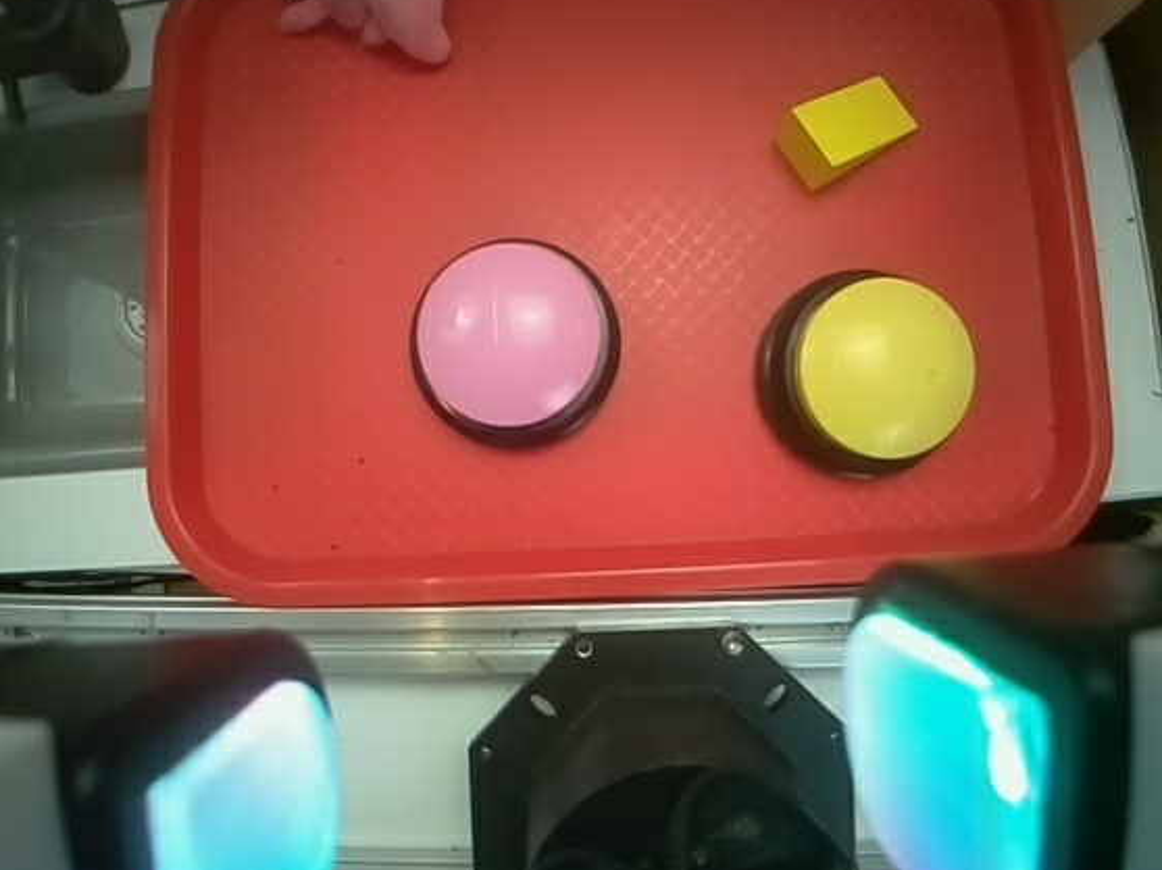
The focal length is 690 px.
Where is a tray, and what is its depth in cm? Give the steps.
Pixel: (632, 546)
Edges: (149, 267), (1092, 248)
Span in the image = √((1092 - 149)² + (267 - 248)²) = 943 px
True span ≈ 43.2 cm
Distance from the camera = focal length × true span / span in the image = 690 × 43.2 / 943 = 31.6 cm
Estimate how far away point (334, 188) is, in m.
0.320
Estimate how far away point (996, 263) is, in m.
0.313
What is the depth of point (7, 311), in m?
0.324
